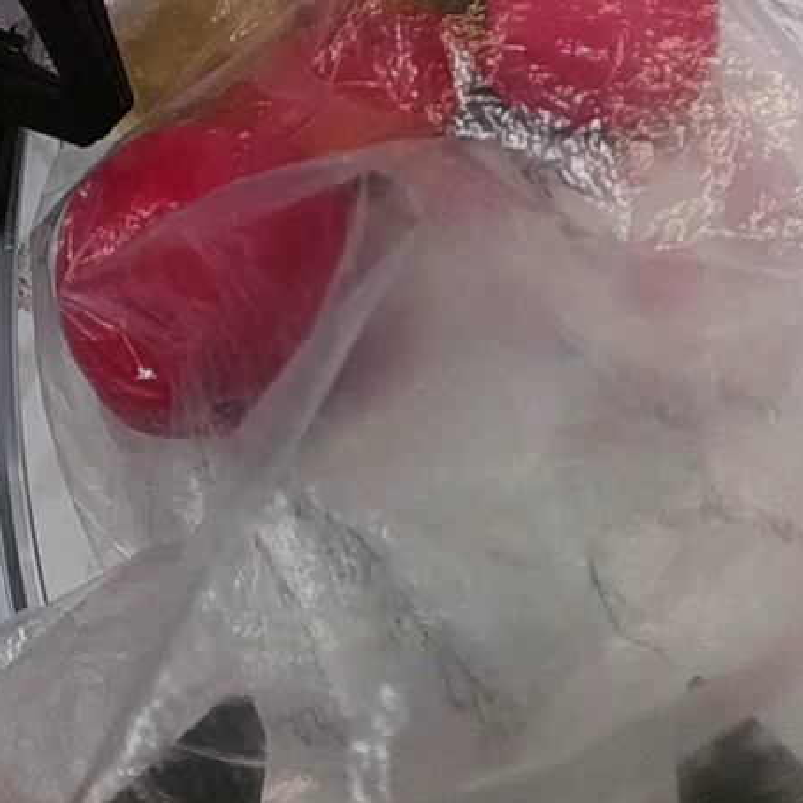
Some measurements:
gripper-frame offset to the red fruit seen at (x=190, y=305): Left by 5.6cm / up by 5.8cm / forward by 5.0cm
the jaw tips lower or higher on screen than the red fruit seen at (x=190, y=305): Lower
